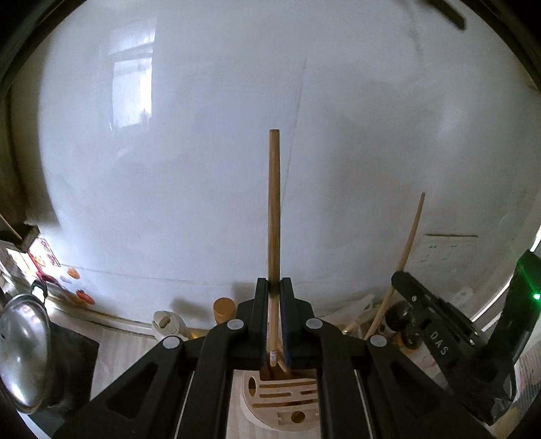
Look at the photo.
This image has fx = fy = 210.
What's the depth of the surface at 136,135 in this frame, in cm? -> Around 15 centimetres
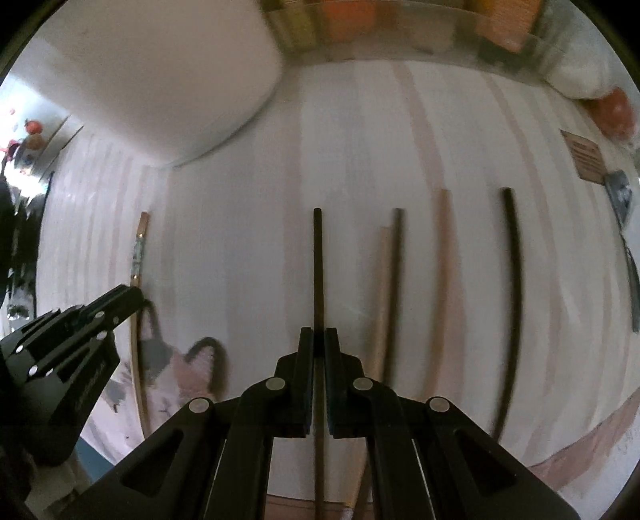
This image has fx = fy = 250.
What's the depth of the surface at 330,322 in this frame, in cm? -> Around 13 centimetres
